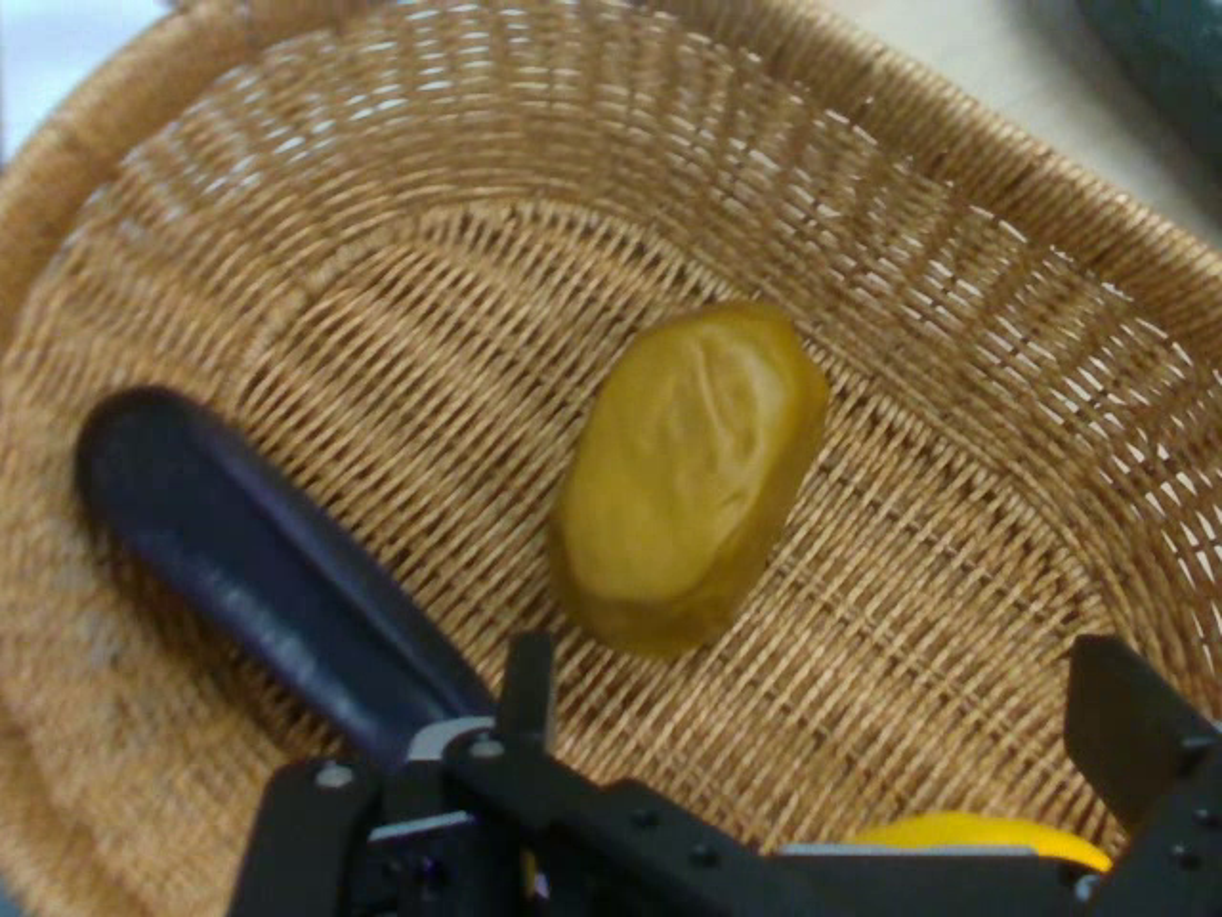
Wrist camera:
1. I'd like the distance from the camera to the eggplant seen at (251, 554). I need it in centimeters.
28.8
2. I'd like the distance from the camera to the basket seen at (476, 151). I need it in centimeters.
34.3
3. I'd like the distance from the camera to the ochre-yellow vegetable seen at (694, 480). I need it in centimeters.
26.4
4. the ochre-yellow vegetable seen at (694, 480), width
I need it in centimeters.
5.4
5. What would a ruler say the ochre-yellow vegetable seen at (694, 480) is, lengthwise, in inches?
3.6
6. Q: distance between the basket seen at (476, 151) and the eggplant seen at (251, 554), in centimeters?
13.7
